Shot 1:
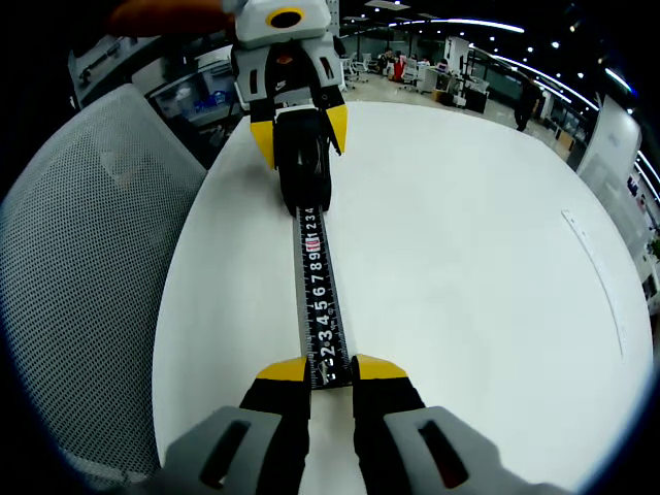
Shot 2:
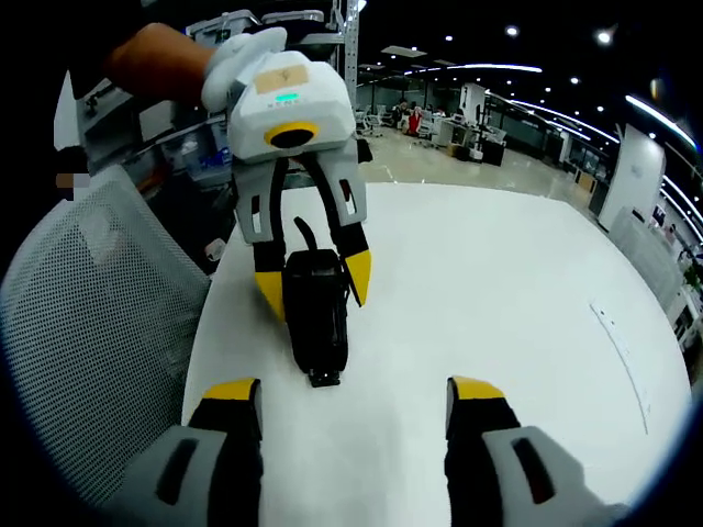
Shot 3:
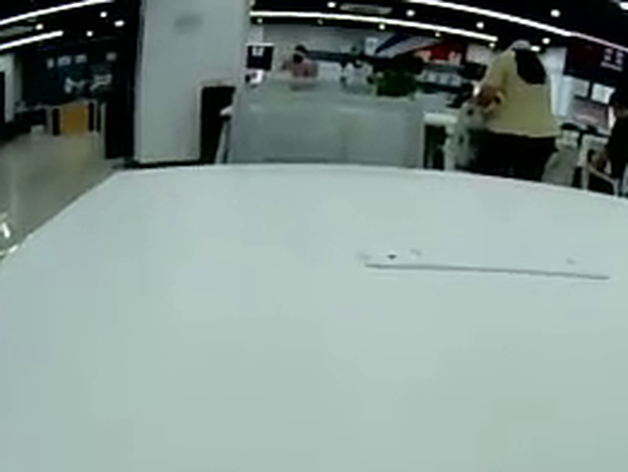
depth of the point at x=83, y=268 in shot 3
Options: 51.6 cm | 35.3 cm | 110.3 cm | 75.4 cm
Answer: 51.6 cm
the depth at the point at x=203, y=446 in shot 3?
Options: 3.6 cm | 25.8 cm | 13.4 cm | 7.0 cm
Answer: 25.8 cm
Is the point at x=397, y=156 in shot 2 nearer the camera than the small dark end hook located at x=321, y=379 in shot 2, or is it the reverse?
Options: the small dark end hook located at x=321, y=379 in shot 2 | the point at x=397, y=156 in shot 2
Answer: the small dark end hook located at x=321, y=379 in shot 2
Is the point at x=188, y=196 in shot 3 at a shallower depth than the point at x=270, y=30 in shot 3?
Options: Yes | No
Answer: Yes
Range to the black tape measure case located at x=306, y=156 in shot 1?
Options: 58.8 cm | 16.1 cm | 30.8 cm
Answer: 16.1 cm
